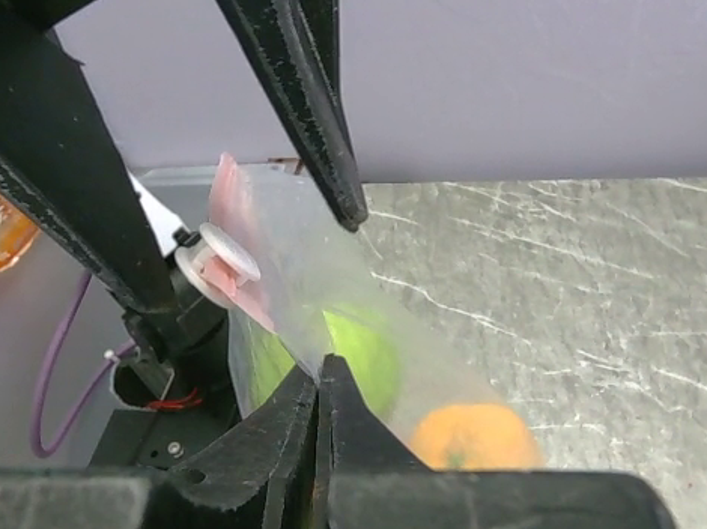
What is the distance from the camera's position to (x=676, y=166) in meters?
0.607

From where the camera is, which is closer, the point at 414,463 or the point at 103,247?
the point at 414,463

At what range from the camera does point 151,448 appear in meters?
0.472

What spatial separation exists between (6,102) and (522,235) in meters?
0.513

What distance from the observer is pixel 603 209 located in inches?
22.52

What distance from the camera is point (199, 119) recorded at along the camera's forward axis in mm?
702

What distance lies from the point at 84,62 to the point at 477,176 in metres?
0.459

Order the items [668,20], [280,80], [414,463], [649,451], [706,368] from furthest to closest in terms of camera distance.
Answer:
[668,20] → [706,368] → [649,451] → [280,80] → [414,463]

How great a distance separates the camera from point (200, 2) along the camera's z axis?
0.593m

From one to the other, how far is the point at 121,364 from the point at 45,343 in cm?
11.0

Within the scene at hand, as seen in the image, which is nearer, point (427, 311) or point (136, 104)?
point (427, 311)

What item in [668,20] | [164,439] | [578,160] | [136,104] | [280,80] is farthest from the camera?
[136,104]

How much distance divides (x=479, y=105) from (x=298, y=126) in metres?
0.534

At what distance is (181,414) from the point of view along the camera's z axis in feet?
1.604

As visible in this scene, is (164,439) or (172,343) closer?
(172,343)

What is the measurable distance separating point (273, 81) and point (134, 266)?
0.052 m

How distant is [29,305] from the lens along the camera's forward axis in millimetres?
630

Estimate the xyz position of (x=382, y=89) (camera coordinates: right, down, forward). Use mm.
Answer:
(30, -179, 617)

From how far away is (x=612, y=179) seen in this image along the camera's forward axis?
1.964 ft

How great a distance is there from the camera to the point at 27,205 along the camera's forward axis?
0.361ft

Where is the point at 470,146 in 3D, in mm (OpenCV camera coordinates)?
(124, -126, 642)

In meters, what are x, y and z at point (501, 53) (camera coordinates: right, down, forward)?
(0.138, -0.197, 0.564)

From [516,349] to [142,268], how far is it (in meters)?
0.403
